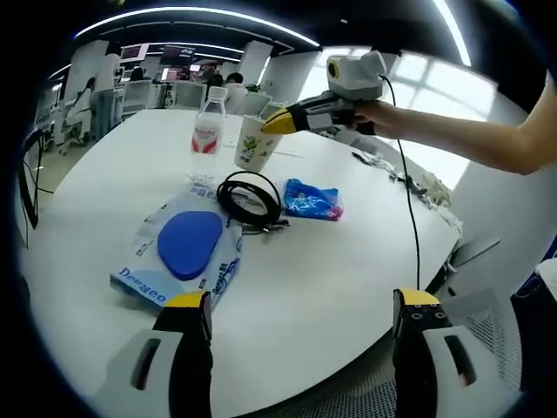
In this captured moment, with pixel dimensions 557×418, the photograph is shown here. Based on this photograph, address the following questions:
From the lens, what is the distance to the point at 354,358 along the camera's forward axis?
0.15 meters

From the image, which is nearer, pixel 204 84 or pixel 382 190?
pixel 382 190

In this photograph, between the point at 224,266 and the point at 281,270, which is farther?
the point at 281,270

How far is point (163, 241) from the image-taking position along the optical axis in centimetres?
17.1

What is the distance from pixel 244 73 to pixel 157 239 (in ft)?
19.98

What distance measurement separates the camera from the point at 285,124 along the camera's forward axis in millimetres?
232

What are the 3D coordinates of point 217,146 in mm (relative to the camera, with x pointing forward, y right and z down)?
(275, -135, -115)

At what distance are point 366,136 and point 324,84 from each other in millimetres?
1865

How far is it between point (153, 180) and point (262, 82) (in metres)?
6.58

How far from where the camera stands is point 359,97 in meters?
0.20

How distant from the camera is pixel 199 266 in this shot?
17.5 centimetres

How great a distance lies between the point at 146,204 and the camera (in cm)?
21.4

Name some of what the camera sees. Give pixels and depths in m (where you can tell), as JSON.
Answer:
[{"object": "coiled black cable", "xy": [251, 199]}, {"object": "round white counter", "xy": [312, 260], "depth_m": 0.263}, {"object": "small crumpled blue wrapper", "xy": [310, 200], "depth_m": 0.371}, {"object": "bare outstretched forearm", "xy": [471, 144]}, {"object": "red label", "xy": [207, 131], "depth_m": 0.247}]

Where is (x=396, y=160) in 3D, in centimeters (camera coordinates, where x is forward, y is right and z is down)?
(229.7, 142.9, -78.6)

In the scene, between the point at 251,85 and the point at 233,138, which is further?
the point at 251,85

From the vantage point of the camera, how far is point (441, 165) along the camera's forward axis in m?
1.79

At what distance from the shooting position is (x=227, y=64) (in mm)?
4101

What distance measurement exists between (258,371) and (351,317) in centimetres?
13.4
